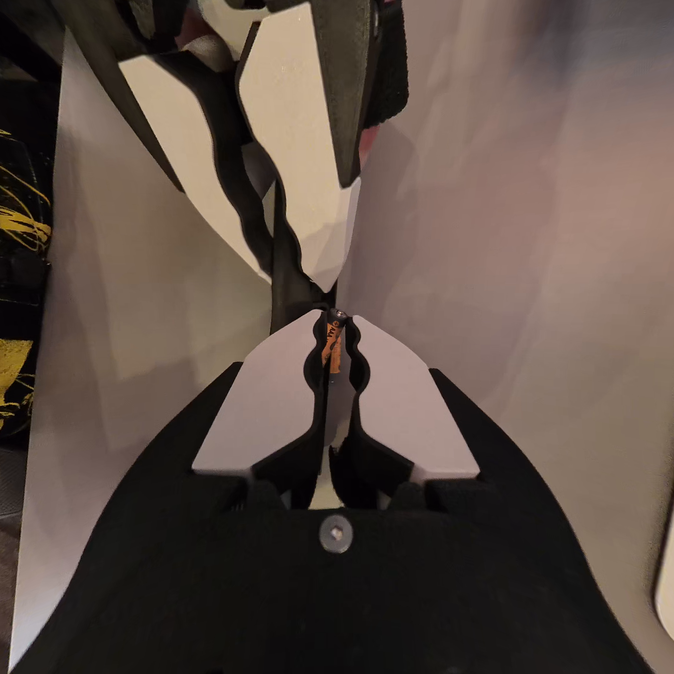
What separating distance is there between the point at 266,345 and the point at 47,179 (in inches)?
12.16

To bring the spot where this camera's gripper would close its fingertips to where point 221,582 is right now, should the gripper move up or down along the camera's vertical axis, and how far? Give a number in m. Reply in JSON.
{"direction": "down", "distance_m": 0.046}

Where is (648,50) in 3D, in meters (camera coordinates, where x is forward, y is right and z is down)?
(0.150, 0.166, -0.152)

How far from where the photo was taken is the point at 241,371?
0.300 ft

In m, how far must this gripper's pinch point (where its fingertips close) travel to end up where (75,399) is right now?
0.262

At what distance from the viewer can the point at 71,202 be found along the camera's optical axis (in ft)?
0.804

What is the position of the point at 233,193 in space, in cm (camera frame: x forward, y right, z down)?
(11.2, -4.1, -5.7)

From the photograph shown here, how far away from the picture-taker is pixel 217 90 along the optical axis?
0.093 metres

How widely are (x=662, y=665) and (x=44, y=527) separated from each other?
461mm

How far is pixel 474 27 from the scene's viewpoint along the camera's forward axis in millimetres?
169

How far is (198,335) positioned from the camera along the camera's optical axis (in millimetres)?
219

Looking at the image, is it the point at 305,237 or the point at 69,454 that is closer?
the point at 305,237

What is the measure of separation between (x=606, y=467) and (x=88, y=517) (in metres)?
0.391

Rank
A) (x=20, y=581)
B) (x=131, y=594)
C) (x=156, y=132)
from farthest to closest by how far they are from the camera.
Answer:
1. (x=20, y=581)
2. (x=156, y=132)
3. (x=131, y=594)

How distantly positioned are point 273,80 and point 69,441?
326 millimetres

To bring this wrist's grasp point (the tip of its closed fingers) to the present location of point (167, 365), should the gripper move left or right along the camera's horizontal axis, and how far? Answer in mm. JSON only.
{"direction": "left", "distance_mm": 136}

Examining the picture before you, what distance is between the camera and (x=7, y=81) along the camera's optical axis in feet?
1.060

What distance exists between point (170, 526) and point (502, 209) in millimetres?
207

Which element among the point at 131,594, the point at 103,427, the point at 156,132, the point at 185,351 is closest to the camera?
the point at 131,594

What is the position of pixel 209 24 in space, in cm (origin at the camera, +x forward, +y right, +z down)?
(9.8, -4.5, -10.9)

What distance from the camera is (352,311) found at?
0.191 meters

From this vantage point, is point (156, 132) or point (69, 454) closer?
point (156, 132)

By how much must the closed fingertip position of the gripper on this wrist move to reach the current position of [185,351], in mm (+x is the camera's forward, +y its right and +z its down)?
(78, -119, 20)

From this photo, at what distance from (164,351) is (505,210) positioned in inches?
10.27

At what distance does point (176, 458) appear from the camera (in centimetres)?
6.5

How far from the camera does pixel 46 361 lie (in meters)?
0.256

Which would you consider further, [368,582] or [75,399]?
[75,399]
